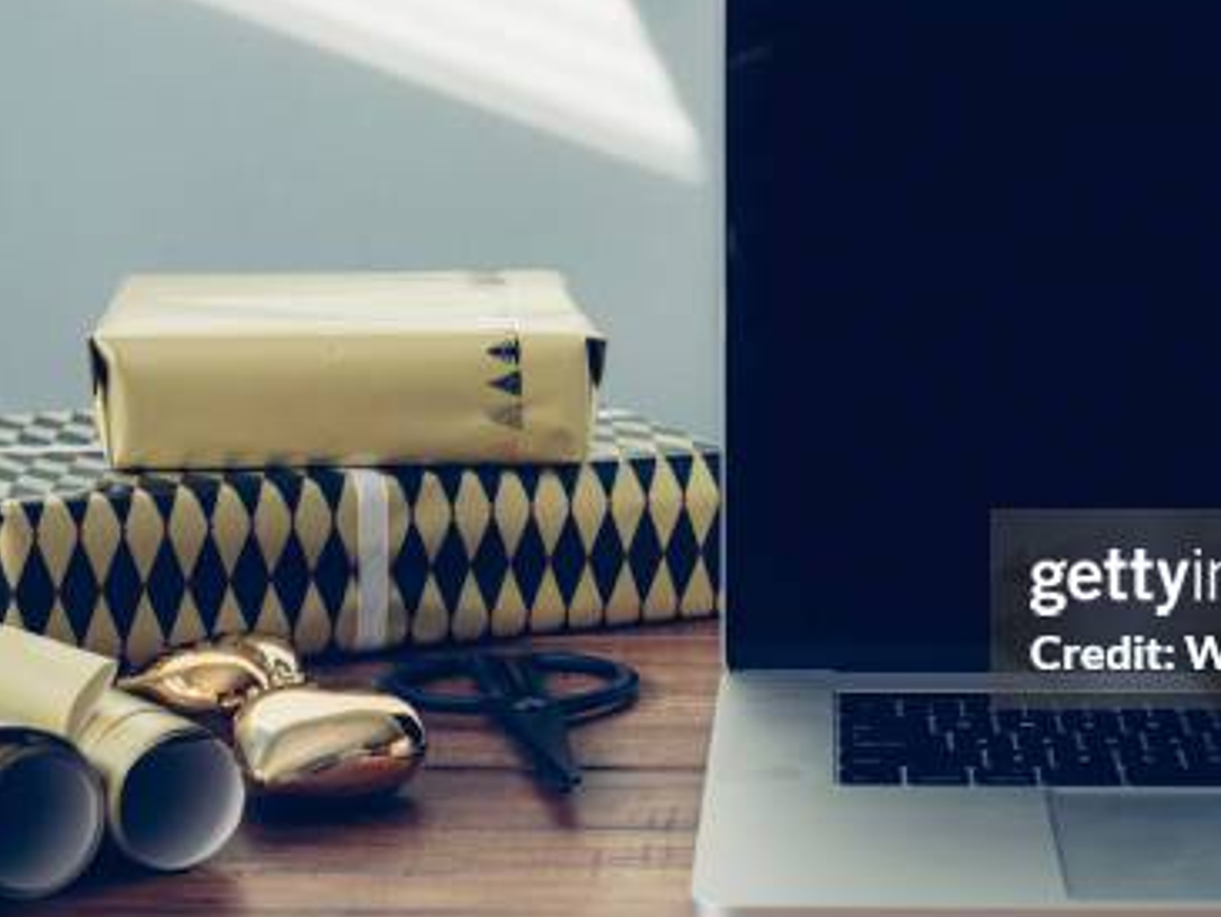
**Quick one: the wrapped gift box at (289, 537) or the gold egg-shaped ornament at (329, 744), which is farther out from the camera?**
The wrapped gift box.

**What's the straight distance from the wrapped gift box at (289, 537) over to the gold egg-shaped ornament at (329, 744)? A rough figure will do. Say it as you would aloud.**
Nineteen centimetres.

**Estimate depth: the scissors. A rough figure will do. Say it as you would aloud.**
One hundred fifteen centimetres.

